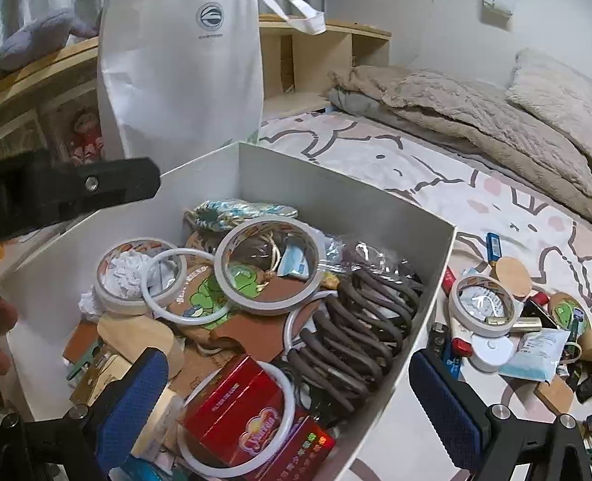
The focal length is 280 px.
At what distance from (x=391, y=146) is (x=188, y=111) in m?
0.47

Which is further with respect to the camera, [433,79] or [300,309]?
[433,79]

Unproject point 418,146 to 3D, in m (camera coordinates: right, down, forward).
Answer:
(0.300, -0.237, 0.629)

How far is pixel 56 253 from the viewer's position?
180mm

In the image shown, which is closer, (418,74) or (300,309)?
(300,309)

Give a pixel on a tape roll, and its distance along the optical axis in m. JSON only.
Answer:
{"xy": [481, 304], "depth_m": 0.288}

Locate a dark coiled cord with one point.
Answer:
[357,329]

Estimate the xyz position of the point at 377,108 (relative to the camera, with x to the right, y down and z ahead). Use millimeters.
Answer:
(237, -393, 752)

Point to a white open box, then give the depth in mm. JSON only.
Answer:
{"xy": [333, 192], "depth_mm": 292}

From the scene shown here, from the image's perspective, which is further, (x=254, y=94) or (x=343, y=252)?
(x=254, y=94)

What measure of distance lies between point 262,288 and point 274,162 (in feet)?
0.49

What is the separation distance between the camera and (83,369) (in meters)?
0.17

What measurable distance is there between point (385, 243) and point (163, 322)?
0.22m

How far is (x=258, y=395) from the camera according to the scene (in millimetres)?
138

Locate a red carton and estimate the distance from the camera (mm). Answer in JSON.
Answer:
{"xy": [254, 418], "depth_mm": 131}

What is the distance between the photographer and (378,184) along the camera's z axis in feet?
1.61

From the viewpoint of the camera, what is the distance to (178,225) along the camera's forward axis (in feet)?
0.99

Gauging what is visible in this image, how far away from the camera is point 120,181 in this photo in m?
0.09

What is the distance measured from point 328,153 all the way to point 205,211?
1.236 ft

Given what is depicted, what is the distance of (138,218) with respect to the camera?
251 millimetres

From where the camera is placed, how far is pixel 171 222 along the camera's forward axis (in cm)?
29.1

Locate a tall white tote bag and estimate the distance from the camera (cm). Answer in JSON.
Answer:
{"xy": [181, 72], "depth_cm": 29.3}
